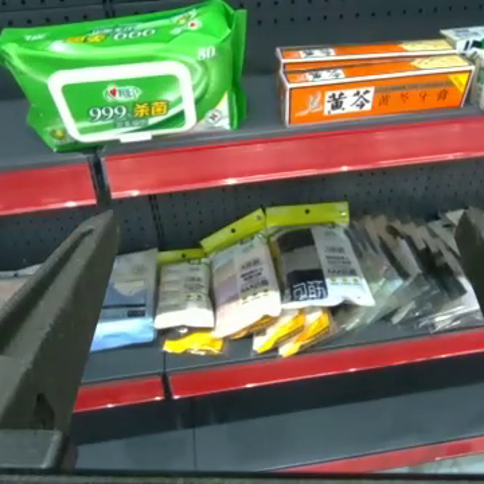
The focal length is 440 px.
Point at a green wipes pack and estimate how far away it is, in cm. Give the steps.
Pixel: (132, 78)
Edges: (23, 91), (242, 61)
Apparent size = √((242 − 23)² + (91 − 61)²) = 221 px
True size ≈ 18.7 cm
Depth = focal length × true size / apparent size = 440 × 18.7 / 221 = 37.2 cm
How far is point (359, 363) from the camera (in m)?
0.712
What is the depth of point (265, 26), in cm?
62.4
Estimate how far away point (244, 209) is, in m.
0.849
